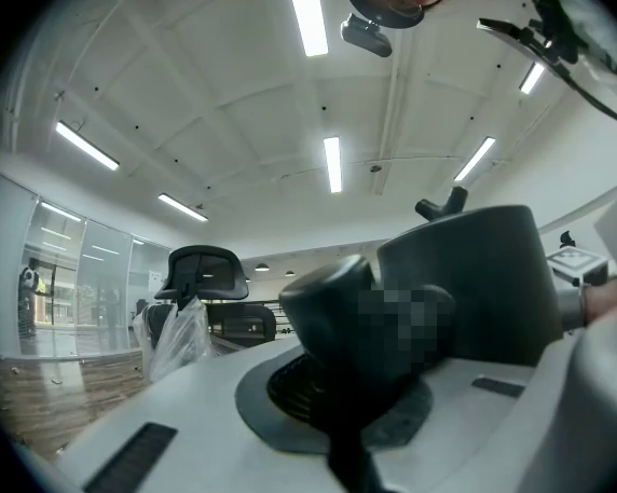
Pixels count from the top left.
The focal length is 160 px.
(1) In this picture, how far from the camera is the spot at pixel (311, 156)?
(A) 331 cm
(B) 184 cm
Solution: A
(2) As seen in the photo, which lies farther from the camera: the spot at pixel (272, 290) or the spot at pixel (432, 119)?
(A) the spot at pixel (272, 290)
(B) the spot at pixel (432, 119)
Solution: A
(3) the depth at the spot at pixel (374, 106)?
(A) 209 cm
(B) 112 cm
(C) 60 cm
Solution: A
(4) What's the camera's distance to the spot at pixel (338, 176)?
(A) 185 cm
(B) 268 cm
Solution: B
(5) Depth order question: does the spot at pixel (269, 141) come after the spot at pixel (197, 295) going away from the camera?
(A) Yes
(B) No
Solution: A
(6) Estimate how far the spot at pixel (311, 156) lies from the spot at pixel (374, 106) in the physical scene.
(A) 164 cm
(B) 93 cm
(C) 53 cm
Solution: A
